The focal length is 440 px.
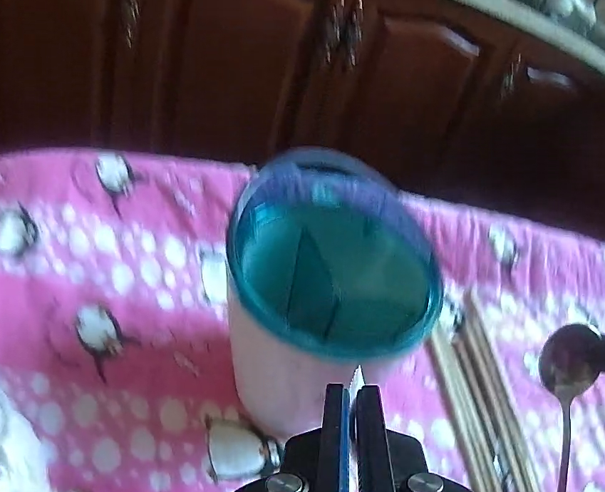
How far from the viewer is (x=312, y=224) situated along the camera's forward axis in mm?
274

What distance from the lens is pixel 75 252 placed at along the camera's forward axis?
31.7 cm

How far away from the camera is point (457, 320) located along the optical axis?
0.387 m

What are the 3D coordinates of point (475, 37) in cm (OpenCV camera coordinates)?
(37.1, -47.9, 85.3)

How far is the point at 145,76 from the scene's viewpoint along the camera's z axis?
2.660ft

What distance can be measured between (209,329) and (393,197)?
0.543ft

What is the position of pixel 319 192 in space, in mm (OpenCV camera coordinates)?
(10, -33, 270)

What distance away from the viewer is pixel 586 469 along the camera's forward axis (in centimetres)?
28.0

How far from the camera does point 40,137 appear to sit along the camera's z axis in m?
0.835

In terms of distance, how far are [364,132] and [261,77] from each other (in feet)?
0.901

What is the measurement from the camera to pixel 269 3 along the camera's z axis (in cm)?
75.8

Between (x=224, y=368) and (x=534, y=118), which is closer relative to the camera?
(x=224, y=368)

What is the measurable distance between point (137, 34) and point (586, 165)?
1.185m

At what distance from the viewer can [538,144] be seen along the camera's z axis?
107.3cm

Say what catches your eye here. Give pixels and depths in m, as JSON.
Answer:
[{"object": "desk", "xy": [20, 286], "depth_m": 0.286}, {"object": "teal-rimmed holder", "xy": [333, 286], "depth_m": 0.251}, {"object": "metal spoon", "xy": [570, 361], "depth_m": 0.197}]

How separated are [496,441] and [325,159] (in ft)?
0.803

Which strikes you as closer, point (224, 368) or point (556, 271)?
point (224, 368)

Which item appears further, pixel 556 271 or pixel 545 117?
pixel 545 117
